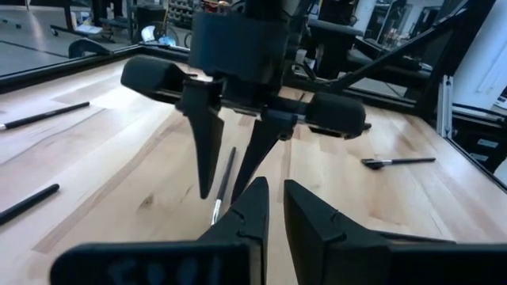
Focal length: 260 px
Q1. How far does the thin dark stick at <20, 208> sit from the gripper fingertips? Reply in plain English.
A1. From the end effector fingertips to the thin dark stick at <20, 208> it is 21.3 centimetres.

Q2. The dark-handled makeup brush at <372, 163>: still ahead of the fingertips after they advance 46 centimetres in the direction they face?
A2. No

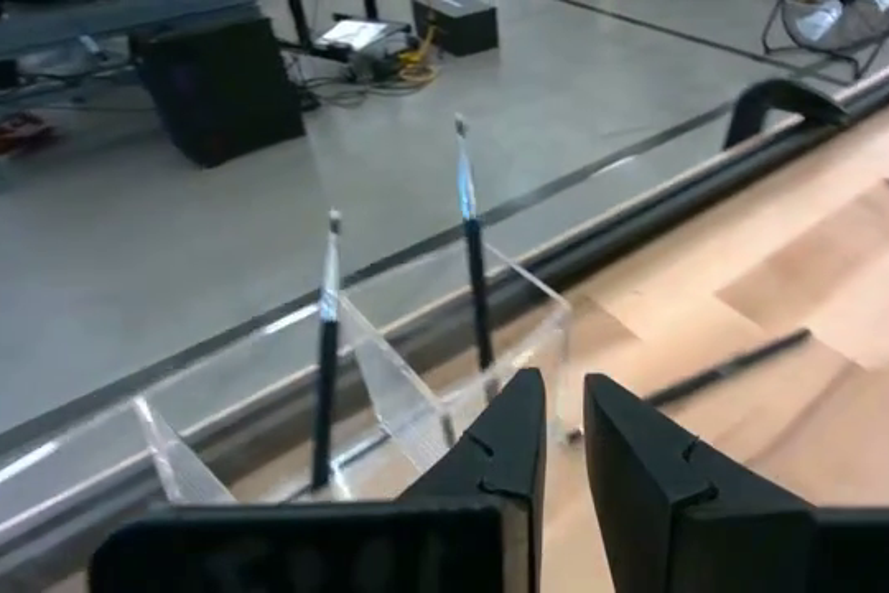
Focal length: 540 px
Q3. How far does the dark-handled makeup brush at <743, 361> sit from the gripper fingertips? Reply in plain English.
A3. From the end effector fingertips to the dark-handled makeup brush at <743, 361> it is 18.0 centimetres.

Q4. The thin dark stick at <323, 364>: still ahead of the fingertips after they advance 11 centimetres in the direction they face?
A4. No

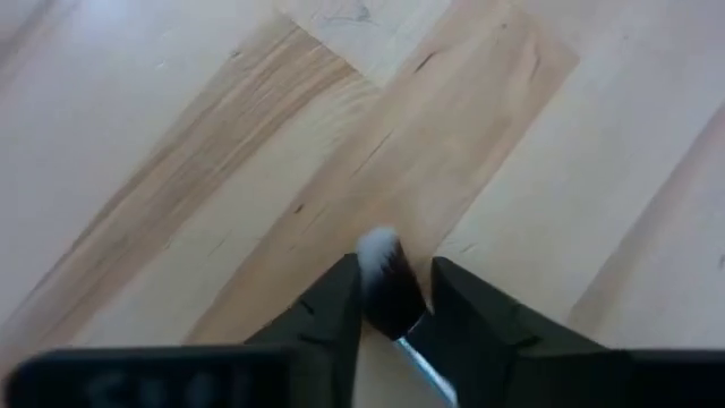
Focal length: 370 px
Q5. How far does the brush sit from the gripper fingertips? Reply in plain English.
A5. From the end effector fingertips to the brush it is 1.0 centimetres.

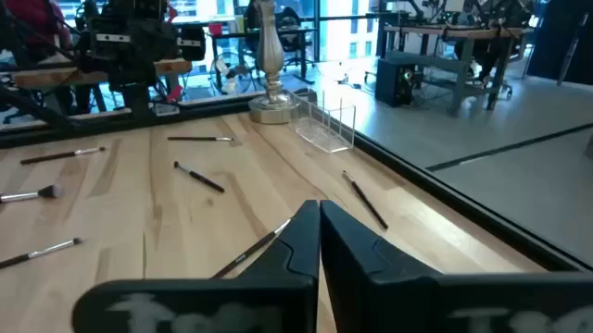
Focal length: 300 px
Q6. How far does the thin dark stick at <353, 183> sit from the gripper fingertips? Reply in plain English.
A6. From the end effector fingertips to the thin dark stick at <353, 183> it is 33.5 centimetres.

